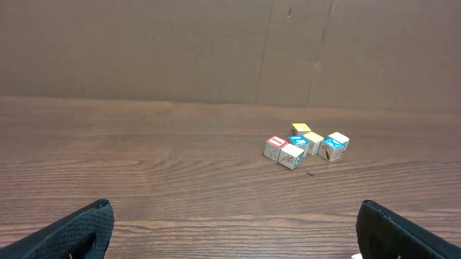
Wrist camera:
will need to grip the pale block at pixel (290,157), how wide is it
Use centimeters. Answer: 4.1 cm
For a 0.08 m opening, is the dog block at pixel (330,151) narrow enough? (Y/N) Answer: Y
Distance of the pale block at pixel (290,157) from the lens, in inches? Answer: 15.5 in
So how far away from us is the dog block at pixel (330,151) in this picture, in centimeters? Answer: 42.9 cm
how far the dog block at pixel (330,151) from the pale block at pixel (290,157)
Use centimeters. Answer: 9.0 cm
